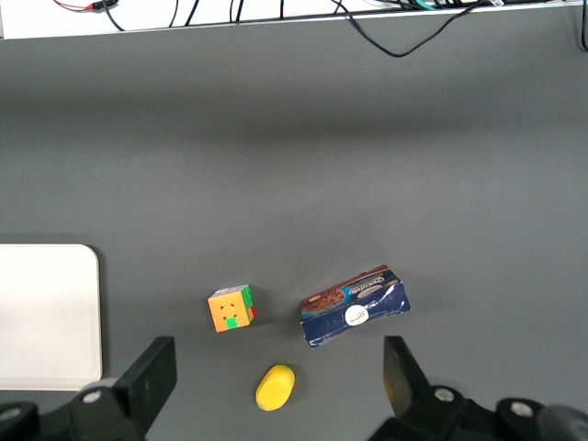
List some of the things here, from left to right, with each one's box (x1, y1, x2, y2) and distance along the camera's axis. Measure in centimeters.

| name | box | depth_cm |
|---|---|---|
| colorful puzzle cube | [208, 285, 254, 332] | 55.9 |
| blue cookie box | [300, 280, 411, 349] | 50.2 |

